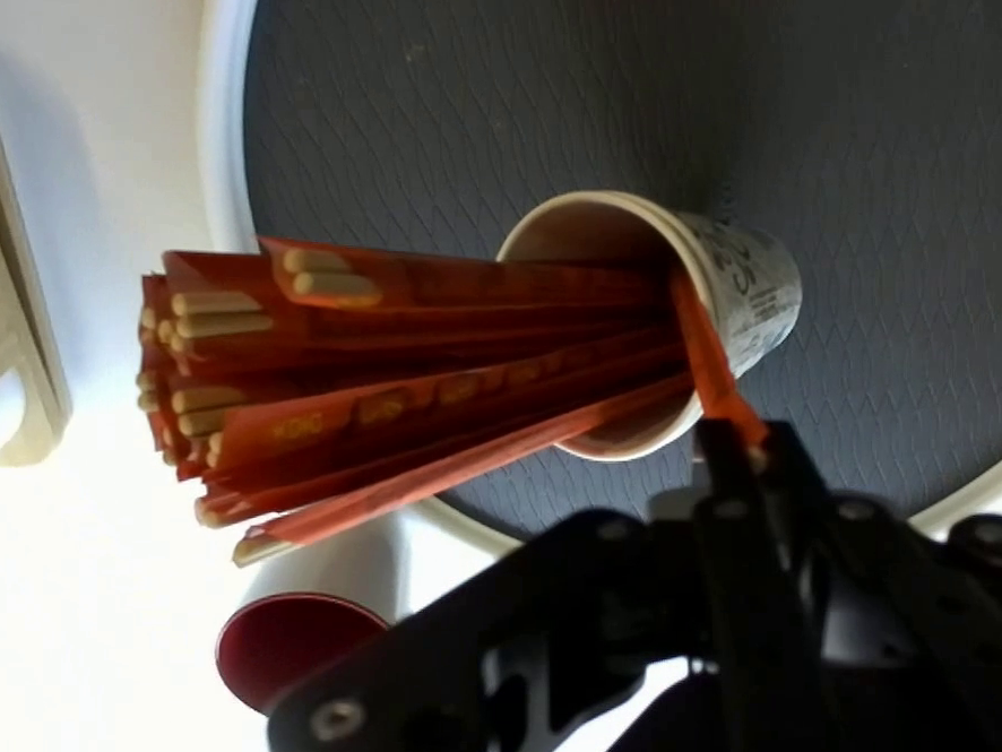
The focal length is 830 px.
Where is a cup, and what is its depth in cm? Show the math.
Location: (327, 591)
Endpoints: (218, 669), (403, 542)
Apparent size = √((403 − 218)² + (669 − 542)²) = 224 px
Real size ≈ 10.1 cm
Distance from the camera = focal length × real size / apparent size = 830 × 10.1 / 224 = 37.4 cm
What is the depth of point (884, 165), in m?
0.365
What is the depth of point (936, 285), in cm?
39.3
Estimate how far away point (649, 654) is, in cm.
12.4
